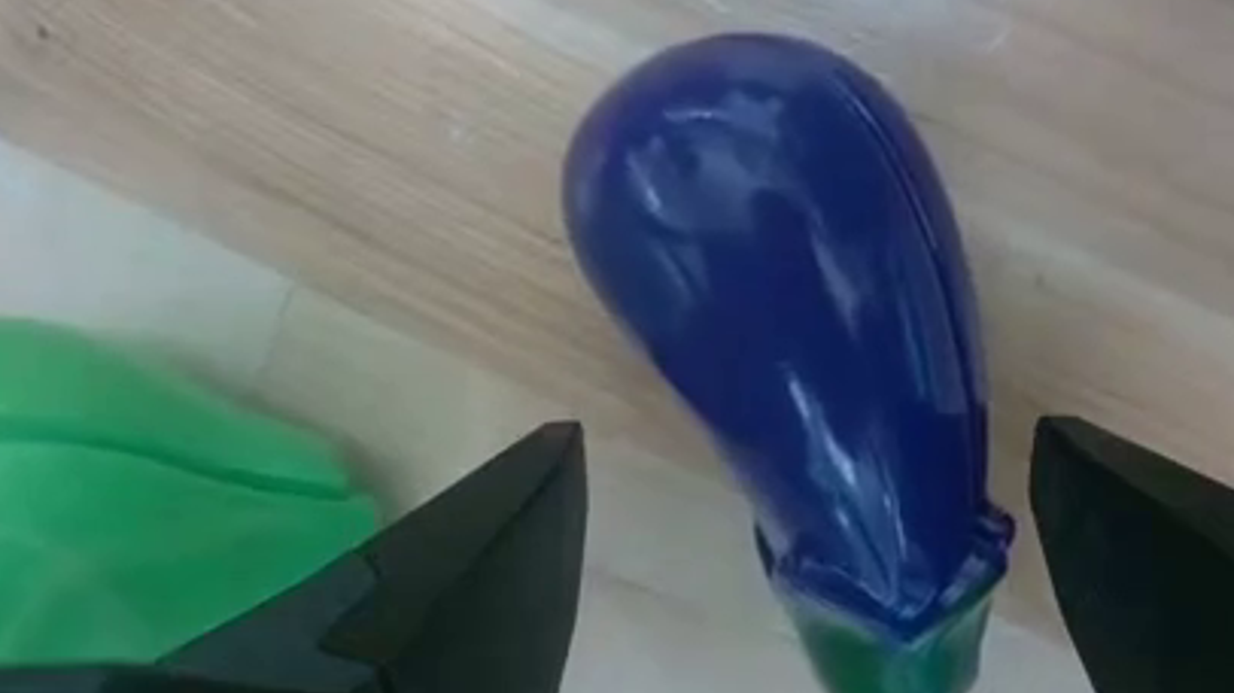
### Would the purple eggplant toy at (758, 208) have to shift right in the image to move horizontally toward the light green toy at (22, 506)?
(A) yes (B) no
B

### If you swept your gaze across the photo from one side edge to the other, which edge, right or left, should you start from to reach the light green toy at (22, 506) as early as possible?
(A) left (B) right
A

